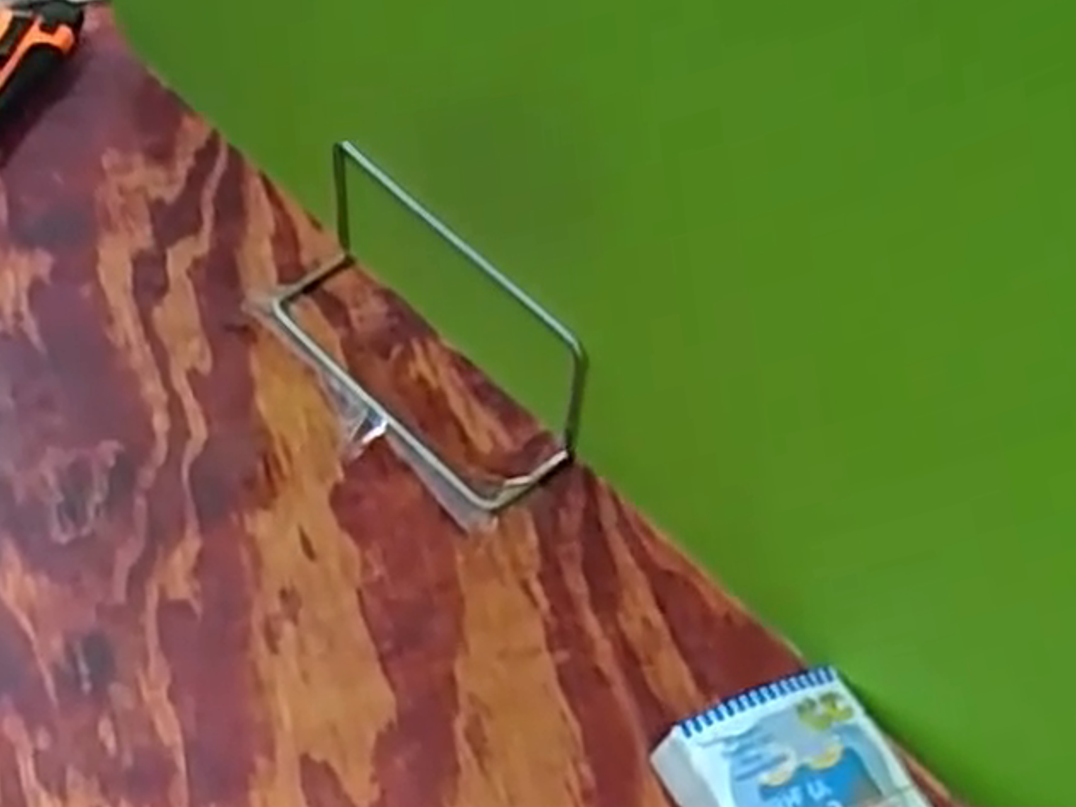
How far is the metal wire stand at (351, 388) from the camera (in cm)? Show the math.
Endpoints: (339, 141), (488, 525)
Actual span ≈ 16.9 cm
Apparent span = sqrt((488 - 339)^2 + (525 - 141)^2) = 412 px
Focal length ≈ 1360 px
Distance = focal length * actual span / apparent span = 1360 * 16.9 / 412 = 55.8 cm
